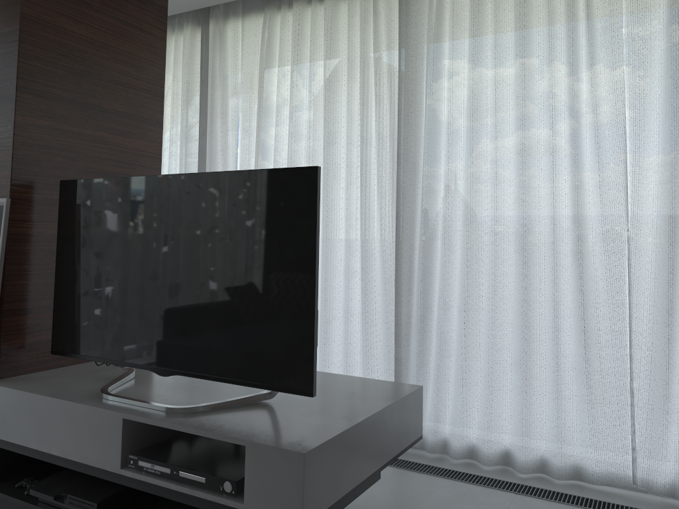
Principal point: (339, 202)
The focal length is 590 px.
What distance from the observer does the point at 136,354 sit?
2.12 m

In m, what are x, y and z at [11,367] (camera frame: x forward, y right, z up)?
(2.31, -1.29, -0.65)

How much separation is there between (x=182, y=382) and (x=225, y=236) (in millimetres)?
694

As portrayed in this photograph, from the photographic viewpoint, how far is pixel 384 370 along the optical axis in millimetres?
3122

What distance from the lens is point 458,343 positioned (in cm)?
290

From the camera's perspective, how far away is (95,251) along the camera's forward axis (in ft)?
7.44

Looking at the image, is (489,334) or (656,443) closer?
(656,443)

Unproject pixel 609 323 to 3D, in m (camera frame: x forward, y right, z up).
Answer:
(2.59, 1.19, -0.54)

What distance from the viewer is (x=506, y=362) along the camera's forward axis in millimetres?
2817

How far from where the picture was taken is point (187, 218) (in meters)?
2.05

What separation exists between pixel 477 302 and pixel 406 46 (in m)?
1.40

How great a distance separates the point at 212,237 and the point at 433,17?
178 cm

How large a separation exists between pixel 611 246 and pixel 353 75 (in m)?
1.63

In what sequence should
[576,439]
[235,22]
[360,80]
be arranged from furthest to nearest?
[235,22] > [360,80] > [576,439]

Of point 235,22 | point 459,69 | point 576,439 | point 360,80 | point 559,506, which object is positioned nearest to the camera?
point 559,506

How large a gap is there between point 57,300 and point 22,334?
0.19 m

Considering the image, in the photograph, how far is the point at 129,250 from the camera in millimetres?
2179

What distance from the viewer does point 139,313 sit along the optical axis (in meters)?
2.13

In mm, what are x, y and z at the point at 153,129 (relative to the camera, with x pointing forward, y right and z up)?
(2977, -945, 370)

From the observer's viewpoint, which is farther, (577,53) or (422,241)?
(422,241)

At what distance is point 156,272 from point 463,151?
166cm

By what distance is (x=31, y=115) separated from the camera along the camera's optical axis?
2396 millimetres

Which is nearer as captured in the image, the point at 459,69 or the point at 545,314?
the point at 545,314
